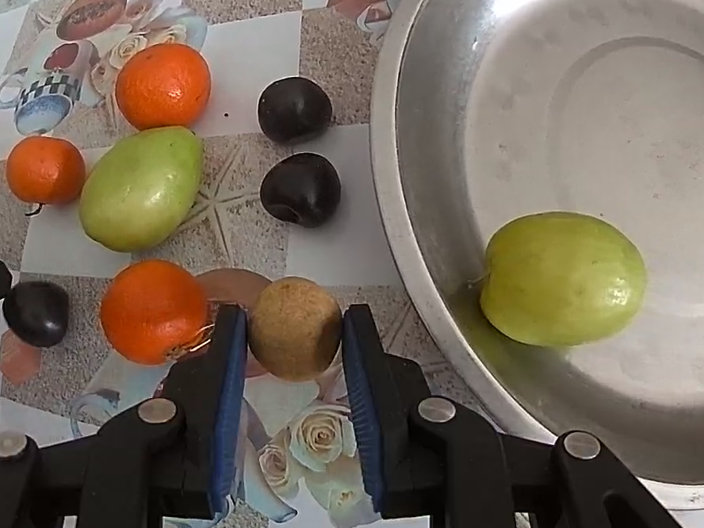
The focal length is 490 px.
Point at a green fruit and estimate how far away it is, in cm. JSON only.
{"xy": [566, 281], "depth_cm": 10.9}
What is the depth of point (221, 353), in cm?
9.7
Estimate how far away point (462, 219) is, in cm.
15.2
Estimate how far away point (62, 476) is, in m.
0.064
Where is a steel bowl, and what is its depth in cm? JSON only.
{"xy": [614, 59], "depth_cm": 16.0}
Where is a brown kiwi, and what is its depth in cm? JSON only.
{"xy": [292, 334], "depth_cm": 11.7}
